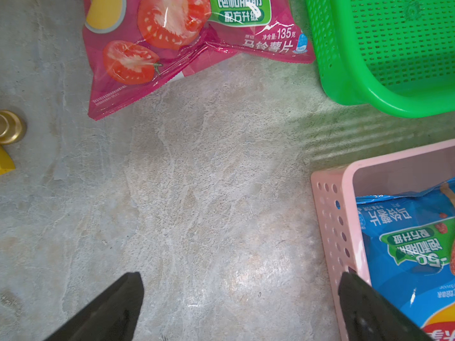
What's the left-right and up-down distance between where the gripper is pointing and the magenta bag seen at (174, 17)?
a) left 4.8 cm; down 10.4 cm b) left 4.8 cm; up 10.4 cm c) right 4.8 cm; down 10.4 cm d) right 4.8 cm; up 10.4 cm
b
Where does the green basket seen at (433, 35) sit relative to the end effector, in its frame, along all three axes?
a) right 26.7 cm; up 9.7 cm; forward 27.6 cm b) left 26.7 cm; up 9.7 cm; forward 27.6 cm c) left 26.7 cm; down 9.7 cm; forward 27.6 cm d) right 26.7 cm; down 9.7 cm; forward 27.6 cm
a
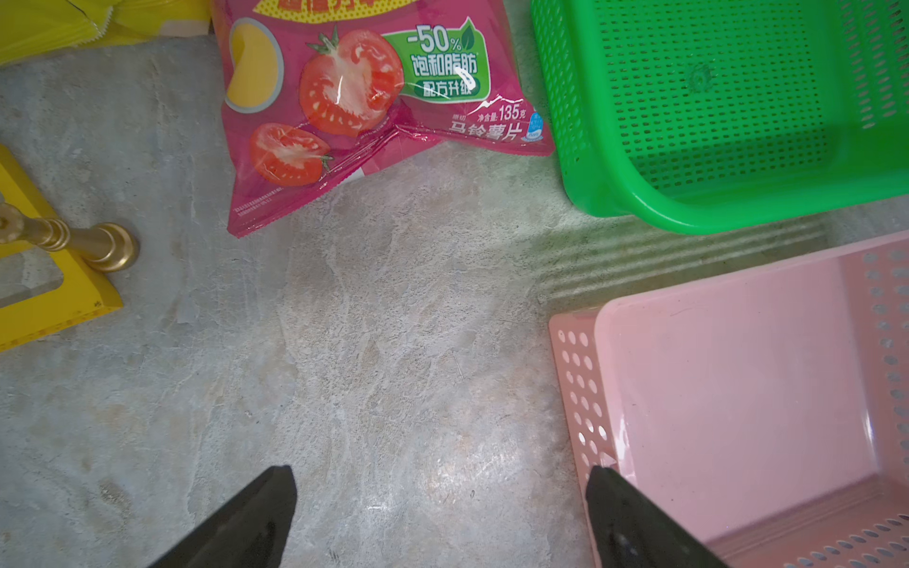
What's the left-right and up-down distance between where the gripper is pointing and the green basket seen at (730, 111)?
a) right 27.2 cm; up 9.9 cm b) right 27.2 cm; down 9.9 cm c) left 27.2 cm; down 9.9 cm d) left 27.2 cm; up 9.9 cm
a
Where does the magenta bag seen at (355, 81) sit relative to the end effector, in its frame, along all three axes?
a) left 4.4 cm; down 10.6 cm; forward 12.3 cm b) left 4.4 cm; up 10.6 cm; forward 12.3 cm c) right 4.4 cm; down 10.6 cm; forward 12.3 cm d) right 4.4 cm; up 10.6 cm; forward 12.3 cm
b
